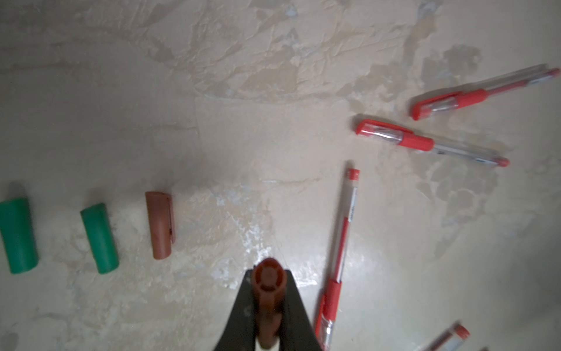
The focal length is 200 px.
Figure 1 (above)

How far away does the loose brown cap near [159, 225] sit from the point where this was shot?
approximately 0.129 m

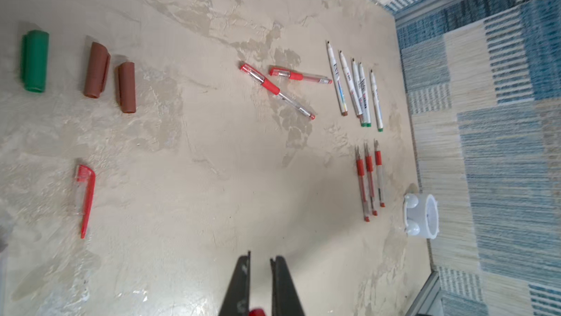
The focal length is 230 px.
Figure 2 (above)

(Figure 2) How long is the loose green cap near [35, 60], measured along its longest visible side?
approximately 0.045 m

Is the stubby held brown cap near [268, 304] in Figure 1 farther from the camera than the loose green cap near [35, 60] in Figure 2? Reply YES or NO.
NO

